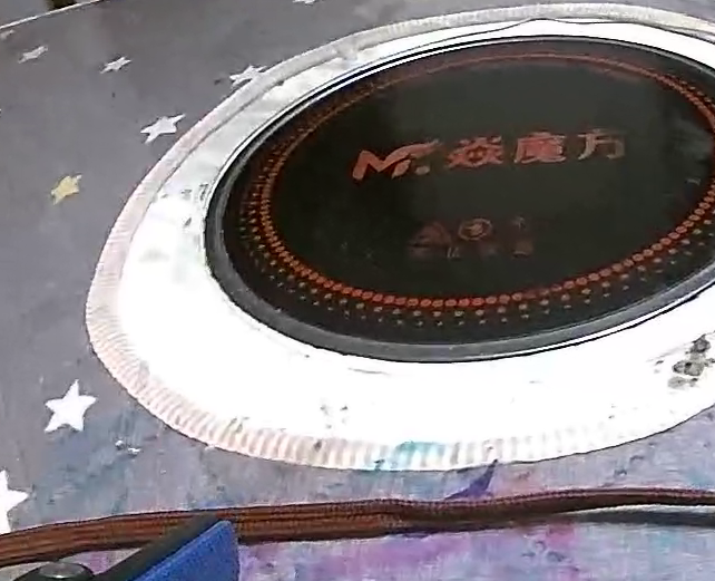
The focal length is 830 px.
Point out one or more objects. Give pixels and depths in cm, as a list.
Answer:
- round black cooktop [490, 197]: 30.2 cm

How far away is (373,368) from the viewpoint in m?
0.247

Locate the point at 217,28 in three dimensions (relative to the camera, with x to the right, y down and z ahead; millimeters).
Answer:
(-97, -172, 527)

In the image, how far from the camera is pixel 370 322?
264mm

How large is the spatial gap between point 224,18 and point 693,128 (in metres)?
0.345

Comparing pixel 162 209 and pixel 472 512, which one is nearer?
pixel 472 512

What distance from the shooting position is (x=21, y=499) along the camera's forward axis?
23.6cm

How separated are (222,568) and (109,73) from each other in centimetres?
44.6

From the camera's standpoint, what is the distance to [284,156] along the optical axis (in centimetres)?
36.7

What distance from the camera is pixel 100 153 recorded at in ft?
1.365

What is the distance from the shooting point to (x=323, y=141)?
0.369 m

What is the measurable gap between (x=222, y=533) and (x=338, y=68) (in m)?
0.331

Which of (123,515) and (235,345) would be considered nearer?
(123,515)

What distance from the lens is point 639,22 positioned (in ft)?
1.305

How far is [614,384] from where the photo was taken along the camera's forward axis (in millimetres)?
214

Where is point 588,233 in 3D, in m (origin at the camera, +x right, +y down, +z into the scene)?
(0.078, -0.020, 0.273)
